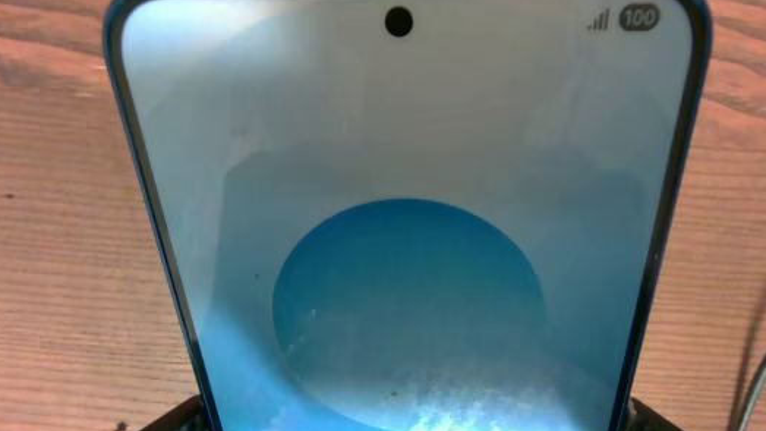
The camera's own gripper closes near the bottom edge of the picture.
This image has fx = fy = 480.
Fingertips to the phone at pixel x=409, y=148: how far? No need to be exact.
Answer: 6 cm
